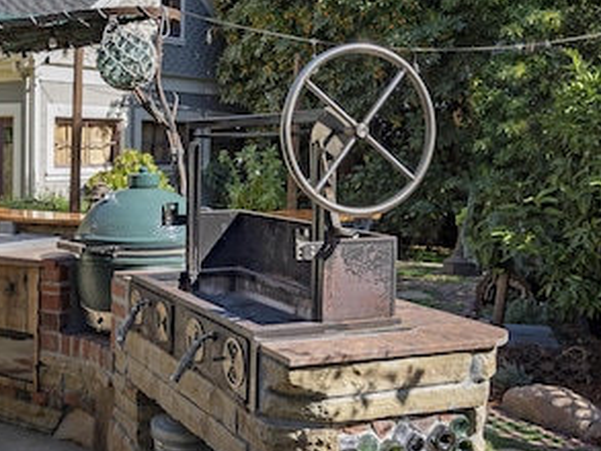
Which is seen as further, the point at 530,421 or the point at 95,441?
the point at 530,421

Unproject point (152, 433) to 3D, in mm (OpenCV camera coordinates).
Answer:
(-763, 1077, 4110)

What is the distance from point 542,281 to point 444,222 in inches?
324

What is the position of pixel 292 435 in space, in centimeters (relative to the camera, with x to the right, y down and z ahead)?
(-4, 76, 294)

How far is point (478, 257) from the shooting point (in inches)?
309

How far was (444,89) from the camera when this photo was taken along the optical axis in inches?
573

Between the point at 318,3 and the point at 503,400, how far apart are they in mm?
10041

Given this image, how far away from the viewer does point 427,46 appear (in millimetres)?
14562

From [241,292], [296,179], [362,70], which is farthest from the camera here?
[362,70]

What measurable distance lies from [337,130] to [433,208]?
471 inches

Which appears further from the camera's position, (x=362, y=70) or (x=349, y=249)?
(x=362, y=70)

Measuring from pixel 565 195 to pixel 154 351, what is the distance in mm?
4667

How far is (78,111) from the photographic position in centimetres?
1007

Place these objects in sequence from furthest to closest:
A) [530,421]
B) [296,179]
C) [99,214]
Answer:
1. [530,421]
2. [99,214]
3. [296,179]

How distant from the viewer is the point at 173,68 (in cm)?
1651

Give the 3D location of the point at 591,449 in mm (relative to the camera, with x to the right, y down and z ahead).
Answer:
(1835, 1445, 5586)

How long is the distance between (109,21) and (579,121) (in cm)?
409

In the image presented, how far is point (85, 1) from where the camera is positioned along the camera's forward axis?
14680 millimetres

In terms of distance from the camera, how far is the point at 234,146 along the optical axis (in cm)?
1960

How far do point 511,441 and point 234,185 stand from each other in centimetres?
938

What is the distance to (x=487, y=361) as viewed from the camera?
333 centimetres

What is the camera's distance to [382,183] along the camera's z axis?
1562 centimetres

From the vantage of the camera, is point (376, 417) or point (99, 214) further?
point (99, 214)
